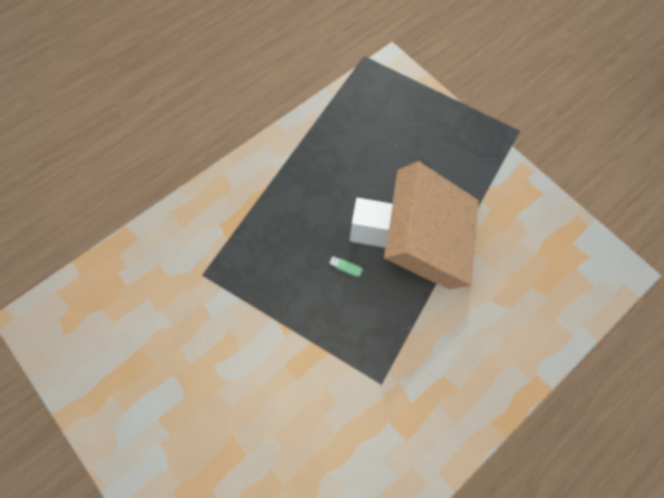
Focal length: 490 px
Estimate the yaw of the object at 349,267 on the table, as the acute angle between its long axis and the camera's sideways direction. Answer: 24 deg
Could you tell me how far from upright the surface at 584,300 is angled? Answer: 90 deg
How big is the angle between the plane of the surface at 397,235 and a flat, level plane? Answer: 53 deg
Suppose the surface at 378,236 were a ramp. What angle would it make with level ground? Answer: 90 deg
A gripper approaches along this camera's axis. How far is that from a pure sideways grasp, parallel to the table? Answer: 68 deg
